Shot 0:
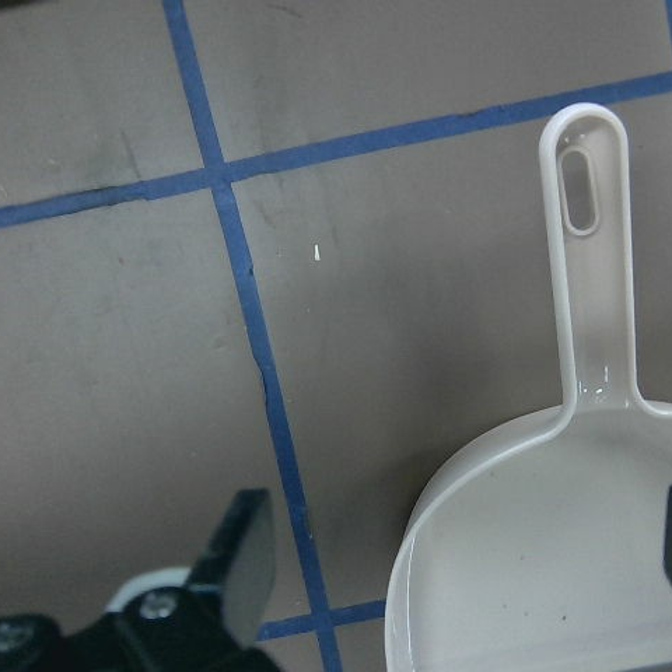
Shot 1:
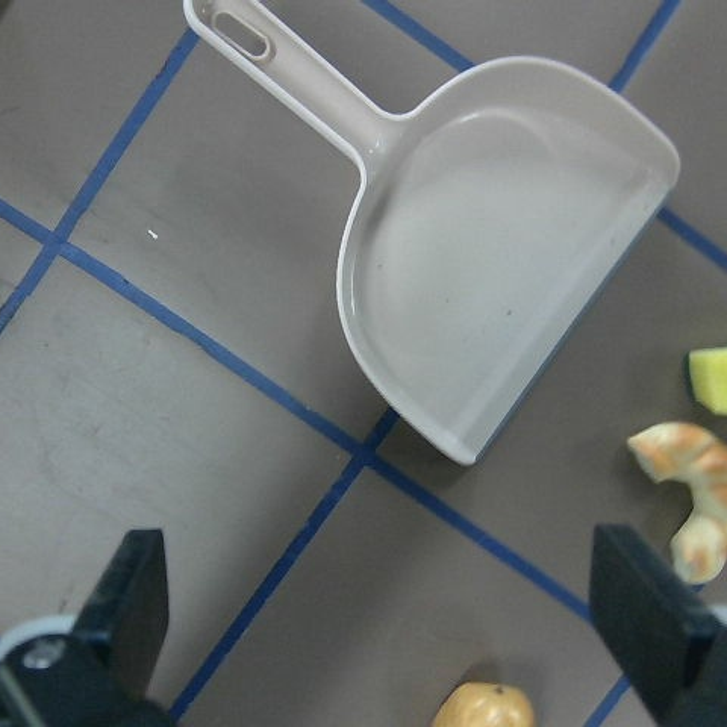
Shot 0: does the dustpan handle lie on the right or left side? right
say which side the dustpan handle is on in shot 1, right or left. left
